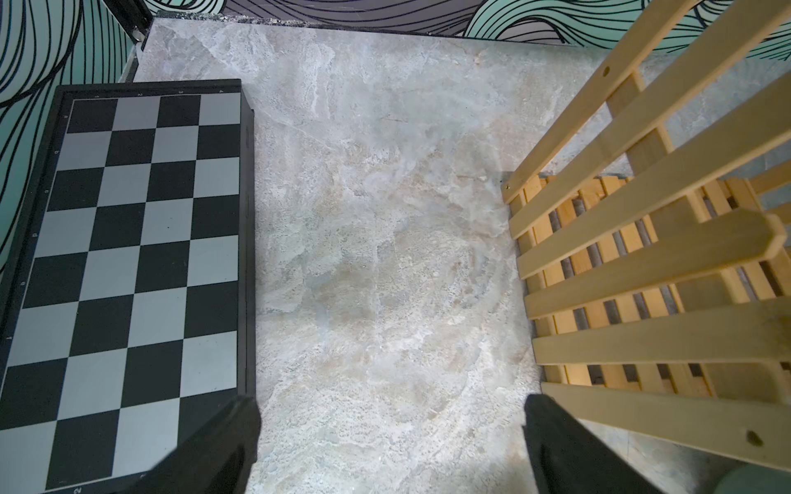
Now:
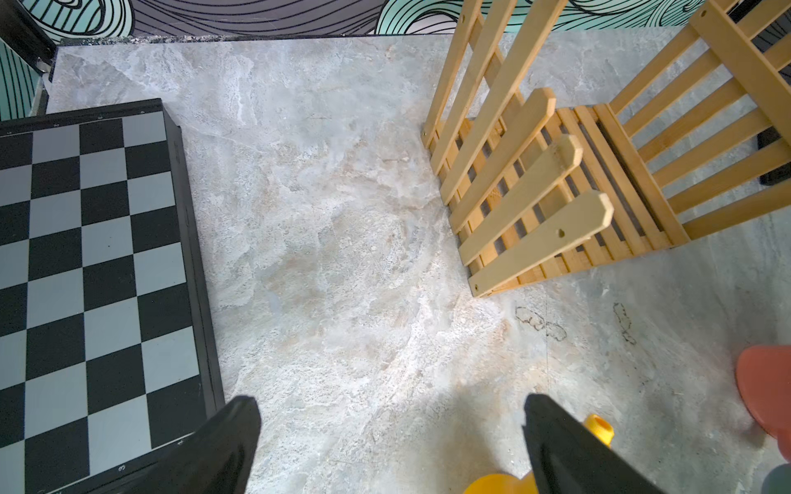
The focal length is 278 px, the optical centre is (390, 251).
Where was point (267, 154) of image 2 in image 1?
[336, 151]
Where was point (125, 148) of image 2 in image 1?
[199, 127]
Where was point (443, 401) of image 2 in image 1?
[495, 473]
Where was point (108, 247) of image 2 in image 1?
[168, 228]
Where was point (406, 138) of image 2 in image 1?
[486, 154]
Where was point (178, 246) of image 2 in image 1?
[235, 239]
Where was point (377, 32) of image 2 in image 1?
[466, 35]
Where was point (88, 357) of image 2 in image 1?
[130, 344]
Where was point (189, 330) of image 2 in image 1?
[233, 334]
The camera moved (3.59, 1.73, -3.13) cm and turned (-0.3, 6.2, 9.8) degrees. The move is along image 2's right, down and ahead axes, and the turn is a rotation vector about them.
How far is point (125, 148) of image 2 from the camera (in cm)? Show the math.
Match in image 1: (199, 127)
Lens distortion: small
Corrected for the turn = (199, 127) rotated by (0.3, -6.2, -9.8) degrees = (130, 154)
Parallax in y = 154 − 148 = 6 px, too small to triangulate
Estimated depth ≈ 26.3 cm
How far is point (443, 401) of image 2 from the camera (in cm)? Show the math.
Match in image 1: (495, 473)
Lens distortion: small, but non-square pixels can throw off triangulation
Estimated depth ≈ 26.0 cm
